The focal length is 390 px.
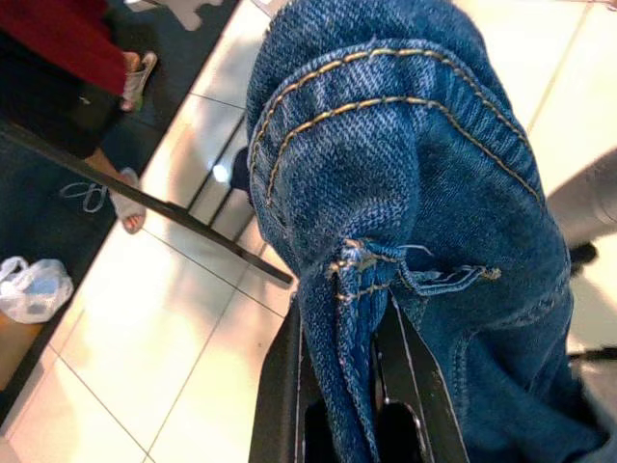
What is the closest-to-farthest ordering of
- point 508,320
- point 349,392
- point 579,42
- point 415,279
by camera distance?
point 349,392 → point 415,279 → point 508,320 → point 579,42

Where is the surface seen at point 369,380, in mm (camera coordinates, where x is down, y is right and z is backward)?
(26, 10, -67)

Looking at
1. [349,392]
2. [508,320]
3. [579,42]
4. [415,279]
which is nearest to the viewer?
[349,392]

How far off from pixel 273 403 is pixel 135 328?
117.7 centimetres

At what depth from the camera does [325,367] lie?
0.065m

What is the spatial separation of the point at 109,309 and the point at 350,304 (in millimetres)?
1273

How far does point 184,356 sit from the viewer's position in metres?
1.034

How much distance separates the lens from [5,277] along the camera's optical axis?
1.112 metres

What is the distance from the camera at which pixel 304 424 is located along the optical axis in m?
0.061

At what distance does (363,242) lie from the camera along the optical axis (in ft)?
0.222

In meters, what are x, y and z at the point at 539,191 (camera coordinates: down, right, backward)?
(-0.010, 0.059, -0.101)

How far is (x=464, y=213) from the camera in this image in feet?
0.327

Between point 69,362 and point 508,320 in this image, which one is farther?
point 69,362

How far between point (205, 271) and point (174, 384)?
0.996 ft

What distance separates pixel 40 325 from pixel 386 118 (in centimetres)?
146.2

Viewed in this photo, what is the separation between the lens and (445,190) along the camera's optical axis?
0.306 feet

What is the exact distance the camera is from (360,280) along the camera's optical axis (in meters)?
0.066

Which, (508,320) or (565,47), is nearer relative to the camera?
(508,320)

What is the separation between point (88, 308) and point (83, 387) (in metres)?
0.228

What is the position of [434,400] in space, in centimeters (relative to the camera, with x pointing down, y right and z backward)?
(2.8, 2.0, -6.5)

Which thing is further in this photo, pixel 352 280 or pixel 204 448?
pixel 204 448

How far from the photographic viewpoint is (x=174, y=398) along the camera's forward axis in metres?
1.007
